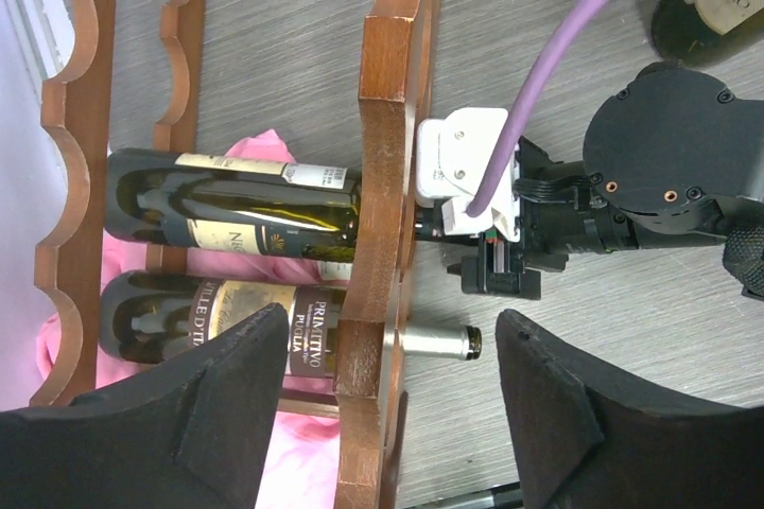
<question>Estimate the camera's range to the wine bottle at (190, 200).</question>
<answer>Approx. 33.2 cm</answer>
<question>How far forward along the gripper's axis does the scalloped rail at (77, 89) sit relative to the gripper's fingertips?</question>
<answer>Approx. 16.9 cm</answer>
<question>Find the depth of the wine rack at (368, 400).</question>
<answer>Approx. 15.2 cm</answer>
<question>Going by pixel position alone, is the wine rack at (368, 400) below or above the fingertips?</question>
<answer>Below</answer>
